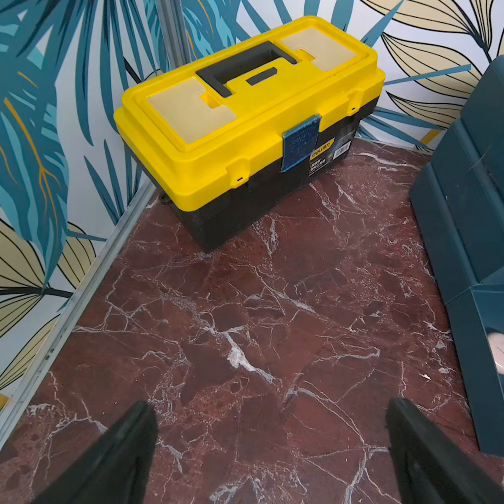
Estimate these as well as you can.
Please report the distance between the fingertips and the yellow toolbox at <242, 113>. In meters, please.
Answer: roughly 0.308 m
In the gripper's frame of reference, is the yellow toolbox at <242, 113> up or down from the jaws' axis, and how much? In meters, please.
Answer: up by 0.073 m
